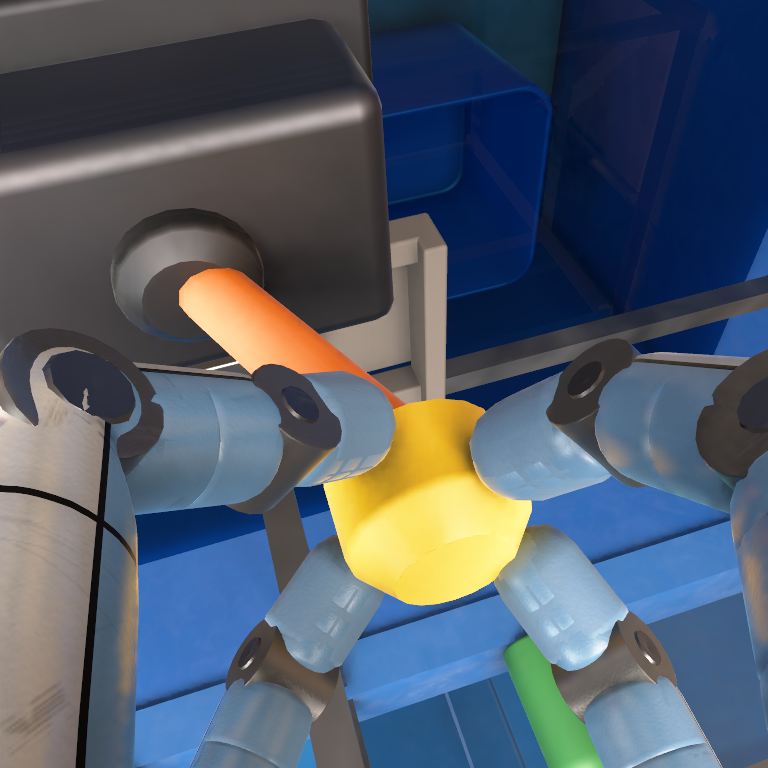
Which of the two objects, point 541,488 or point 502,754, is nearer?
point 541,488

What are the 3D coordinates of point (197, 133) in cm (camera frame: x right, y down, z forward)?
(-4.5, -6.0, 16.7)

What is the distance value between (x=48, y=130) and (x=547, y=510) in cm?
87.5

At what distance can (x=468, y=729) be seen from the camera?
1.339m

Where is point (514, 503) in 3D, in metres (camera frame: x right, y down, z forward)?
(0.024, 0.022, 0.126)

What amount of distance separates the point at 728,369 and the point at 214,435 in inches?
2.37

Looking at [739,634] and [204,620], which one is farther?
[739,634]

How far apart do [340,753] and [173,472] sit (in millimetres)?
278

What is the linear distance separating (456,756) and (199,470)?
1.417 meters

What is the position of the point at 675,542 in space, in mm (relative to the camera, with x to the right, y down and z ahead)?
(377, 205, 900)

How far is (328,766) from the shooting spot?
307mm

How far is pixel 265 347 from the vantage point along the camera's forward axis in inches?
6.30

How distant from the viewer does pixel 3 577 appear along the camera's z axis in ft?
0.173

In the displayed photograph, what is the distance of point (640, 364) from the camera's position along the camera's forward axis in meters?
0.094

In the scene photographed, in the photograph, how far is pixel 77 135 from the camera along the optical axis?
0.164 metres

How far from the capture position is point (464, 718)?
4.438 ft

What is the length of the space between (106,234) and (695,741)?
0.550 feet

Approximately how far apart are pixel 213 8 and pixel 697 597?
933mm

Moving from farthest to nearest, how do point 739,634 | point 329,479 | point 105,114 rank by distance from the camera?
point 739,634, point 105,114, point 329,479

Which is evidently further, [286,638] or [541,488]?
[286,638]

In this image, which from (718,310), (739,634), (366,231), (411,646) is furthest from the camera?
(739,634)

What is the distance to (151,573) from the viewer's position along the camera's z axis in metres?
0.924

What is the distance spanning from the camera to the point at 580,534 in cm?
92.7
